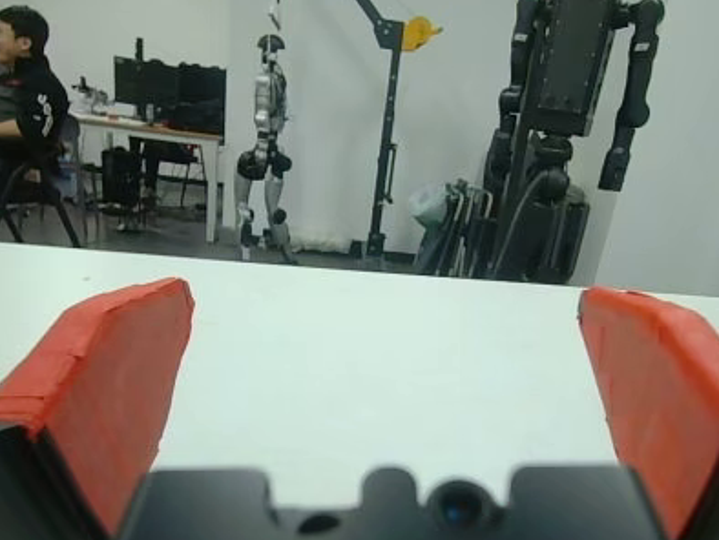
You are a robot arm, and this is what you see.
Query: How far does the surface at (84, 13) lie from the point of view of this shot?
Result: 385.8 cm
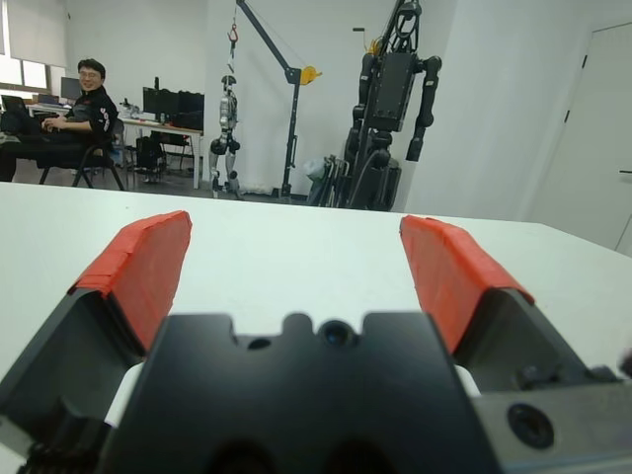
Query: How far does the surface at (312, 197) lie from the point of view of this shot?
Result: 371.6 cm
